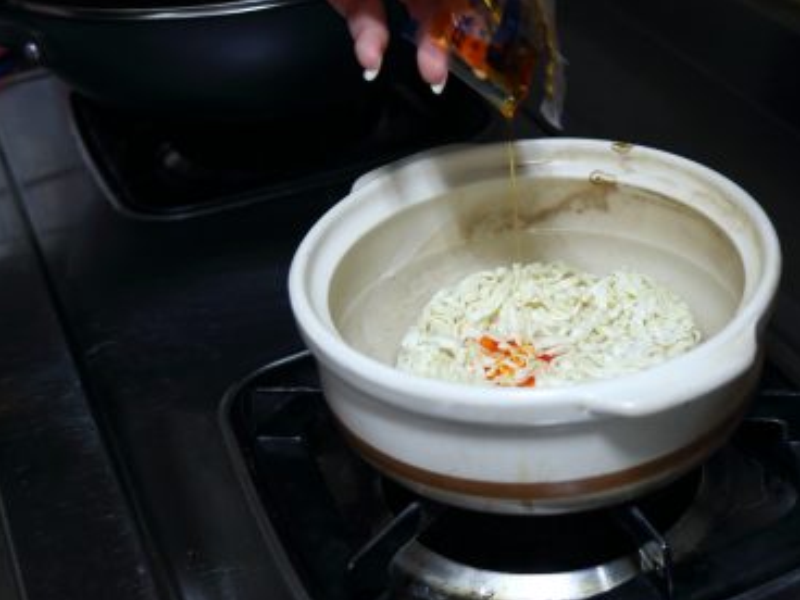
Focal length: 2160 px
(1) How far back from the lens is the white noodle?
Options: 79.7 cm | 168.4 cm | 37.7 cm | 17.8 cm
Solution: 79.7 cm
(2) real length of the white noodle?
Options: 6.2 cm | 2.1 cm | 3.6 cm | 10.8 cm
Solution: 10.8 cm
